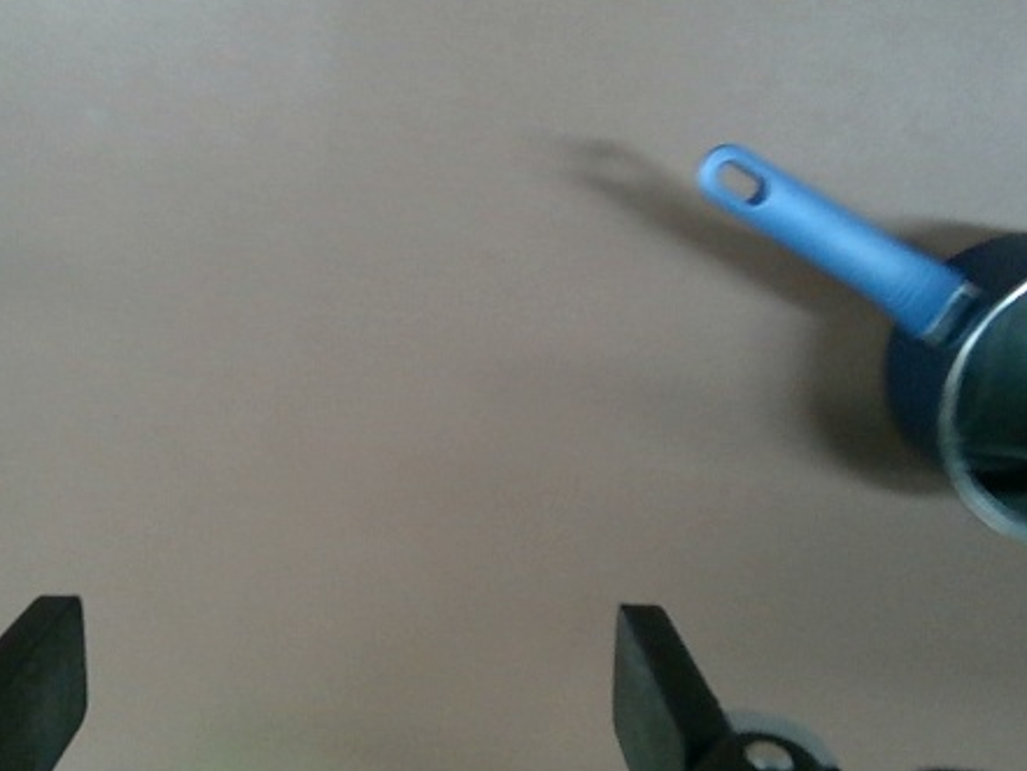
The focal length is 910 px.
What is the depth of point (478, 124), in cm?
53.9
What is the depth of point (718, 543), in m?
0.594
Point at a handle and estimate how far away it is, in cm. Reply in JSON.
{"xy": [900, 278], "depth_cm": 45.4}
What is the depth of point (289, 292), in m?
0.568
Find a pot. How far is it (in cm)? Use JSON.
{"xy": [1018, 331], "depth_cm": 48.2}
